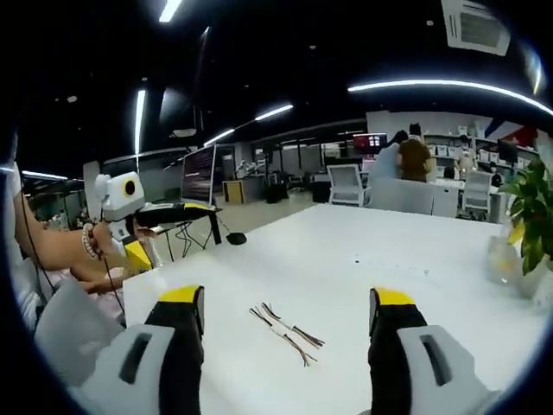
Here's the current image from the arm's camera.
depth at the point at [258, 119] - 190.5in
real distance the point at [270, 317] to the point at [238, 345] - 3.6in
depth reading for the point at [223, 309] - 13.6in
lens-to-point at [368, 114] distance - 180.6in
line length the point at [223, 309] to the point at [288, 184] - 219.5in
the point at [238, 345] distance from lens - 9.8in
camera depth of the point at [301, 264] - 20.3in
